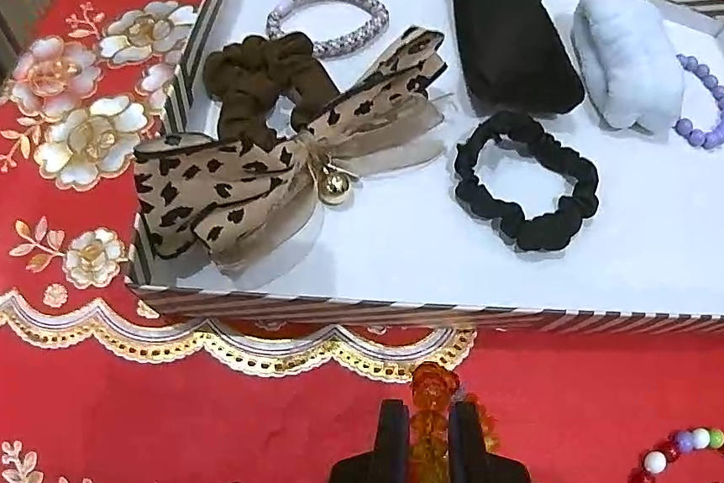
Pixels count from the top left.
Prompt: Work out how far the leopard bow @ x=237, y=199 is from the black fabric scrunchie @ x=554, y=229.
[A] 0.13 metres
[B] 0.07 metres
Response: [A]

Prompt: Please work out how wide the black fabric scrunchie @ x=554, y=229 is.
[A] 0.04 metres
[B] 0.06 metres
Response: [B]

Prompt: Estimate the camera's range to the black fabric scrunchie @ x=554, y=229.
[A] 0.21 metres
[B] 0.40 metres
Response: [A]

